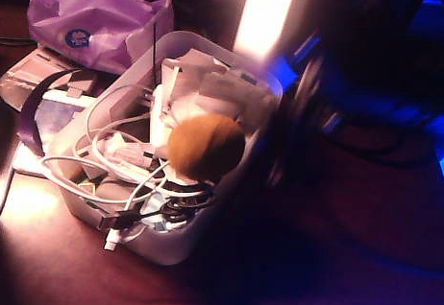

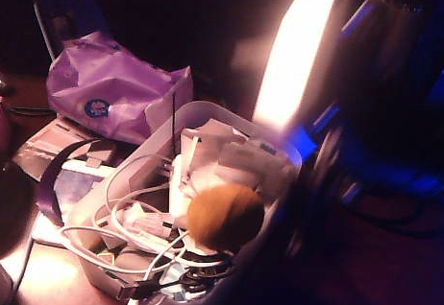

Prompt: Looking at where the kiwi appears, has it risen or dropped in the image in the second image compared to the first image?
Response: dropped

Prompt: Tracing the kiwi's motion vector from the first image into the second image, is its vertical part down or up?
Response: down

